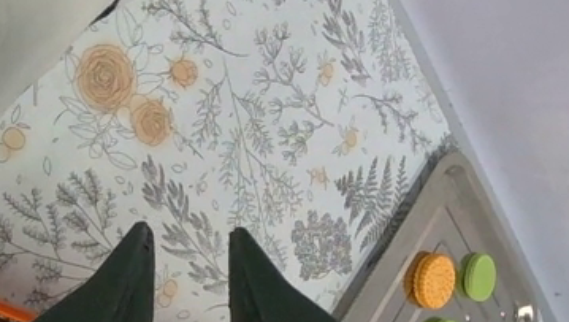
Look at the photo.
Of the pair point <366, 305> and point <126, 19>, the one farther out is point <366, 305>.
Behind point <450, 54>, at a greater camera distance, sits point <560, 227>, by 10 cm.
Point <124, 42> has a depth from the camera of 39 cm.
Checking point <132, 140> against point <512, 295>, the one with less depth is point <132, 140>.
